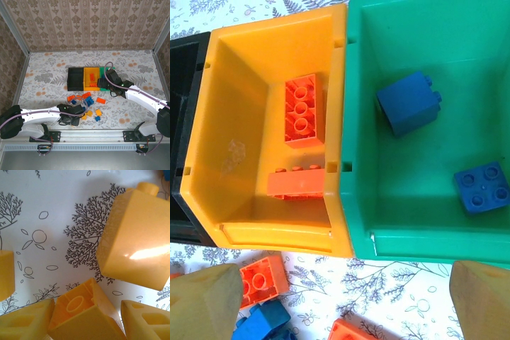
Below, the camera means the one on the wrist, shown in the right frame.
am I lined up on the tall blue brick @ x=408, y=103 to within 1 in no
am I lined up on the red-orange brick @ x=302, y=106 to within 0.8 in no
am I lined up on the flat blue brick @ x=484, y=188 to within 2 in no
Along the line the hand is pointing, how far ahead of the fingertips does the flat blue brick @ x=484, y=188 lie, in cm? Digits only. 9.9
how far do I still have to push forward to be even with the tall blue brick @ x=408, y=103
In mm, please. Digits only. 143
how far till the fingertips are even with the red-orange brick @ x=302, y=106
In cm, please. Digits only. 18.7
